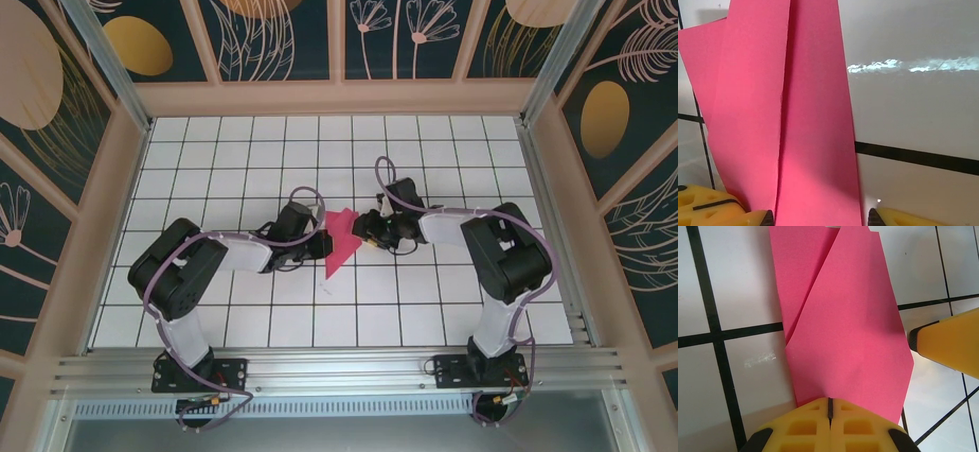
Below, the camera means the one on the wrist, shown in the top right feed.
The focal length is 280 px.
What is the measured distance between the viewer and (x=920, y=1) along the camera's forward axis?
0.227ft

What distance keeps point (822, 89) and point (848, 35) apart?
2.1cm

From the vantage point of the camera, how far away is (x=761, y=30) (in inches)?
3.97

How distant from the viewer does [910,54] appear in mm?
73

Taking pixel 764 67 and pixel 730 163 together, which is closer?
pixel 764 67

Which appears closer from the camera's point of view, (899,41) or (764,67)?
(899,41)

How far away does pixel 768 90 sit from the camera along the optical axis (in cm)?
10.8

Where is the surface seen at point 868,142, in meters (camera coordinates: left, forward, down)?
(-0.013, 0.088, 0.009)

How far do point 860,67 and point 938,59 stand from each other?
0.023 meters

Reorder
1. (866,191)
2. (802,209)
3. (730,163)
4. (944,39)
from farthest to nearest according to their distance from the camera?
(730,163)
(802,209)
(866,191)
(944,39)

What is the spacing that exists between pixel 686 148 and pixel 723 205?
0.074 meters

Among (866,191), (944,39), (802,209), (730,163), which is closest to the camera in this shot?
(944,39)

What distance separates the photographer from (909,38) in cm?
7.3

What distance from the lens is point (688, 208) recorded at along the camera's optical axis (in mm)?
138

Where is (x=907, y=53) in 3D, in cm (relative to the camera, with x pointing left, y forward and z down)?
(-2.1, 7.4, -1.6)

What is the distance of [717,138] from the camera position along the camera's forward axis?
0.453ft

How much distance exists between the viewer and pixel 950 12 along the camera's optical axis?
0.065 meters

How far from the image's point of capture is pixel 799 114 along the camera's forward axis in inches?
4.13

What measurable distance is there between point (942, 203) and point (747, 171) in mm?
91

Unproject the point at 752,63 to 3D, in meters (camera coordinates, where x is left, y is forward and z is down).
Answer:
(0.030, 0.108, -0.019)

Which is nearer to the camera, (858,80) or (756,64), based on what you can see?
(858,80)

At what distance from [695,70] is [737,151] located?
0.045 m
